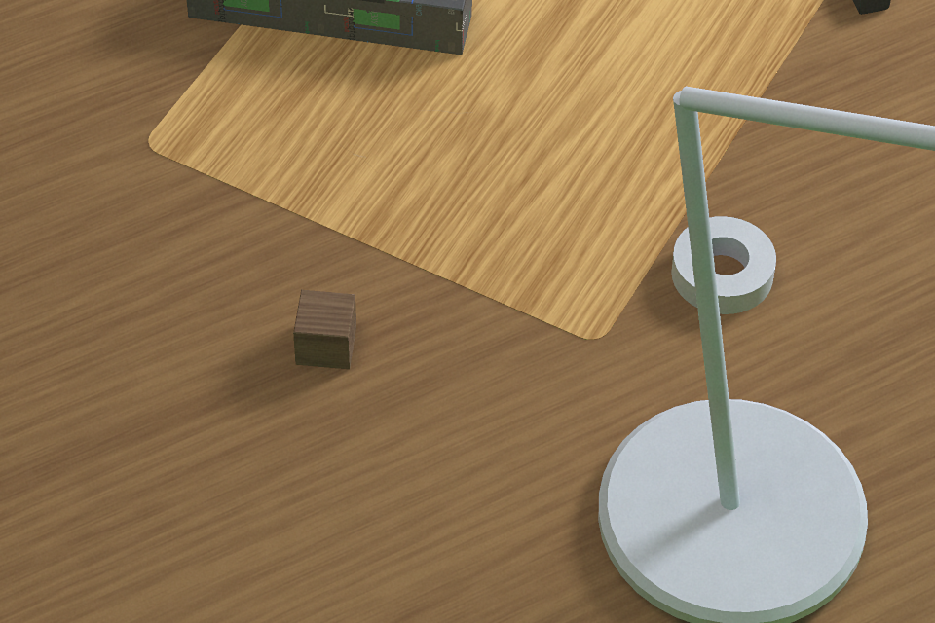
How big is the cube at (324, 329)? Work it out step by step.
Physical size ≈ 4.7 cm
Edge pixels: (321, 366), (328, 292)
Size in pixels = √((328 − 321)² + (366 − 292)²) = 74 px
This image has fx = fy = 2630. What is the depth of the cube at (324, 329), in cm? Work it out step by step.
Depth = focal length × physical size ÷ size in pixels = 2630 × 4.7 ÷ 74 = 167.0 cm
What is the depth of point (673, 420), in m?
1.636
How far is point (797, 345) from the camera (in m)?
1.695
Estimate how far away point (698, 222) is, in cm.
141.0
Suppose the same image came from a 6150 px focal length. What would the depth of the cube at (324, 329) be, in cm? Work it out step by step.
Depth = focal length × physical size ÷ size in pixels = 6150 × 4.7 ÷ 74 = 390.6 cm
